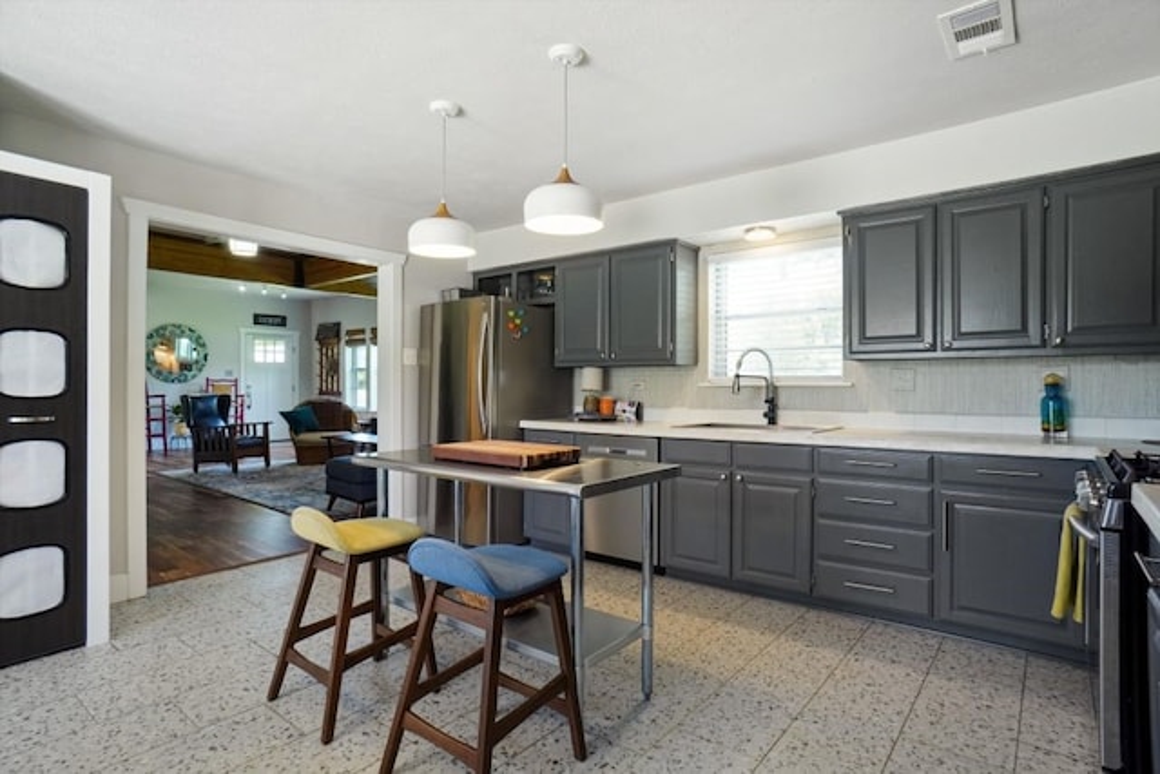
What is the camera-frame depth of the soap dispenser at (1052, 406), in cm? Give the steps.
Opposite edges: (1052, 372), (1054, 440)
True size across the view ~ 32.1 cm
Size in pixels = sqrt((1054 - 1052)**2 + (440 - 372)**2) = 68 px
Focal length ~ 620 px
Distance = focal length * true size / size in pixels = 620 * 32.1 / 68 = 292.7 cm
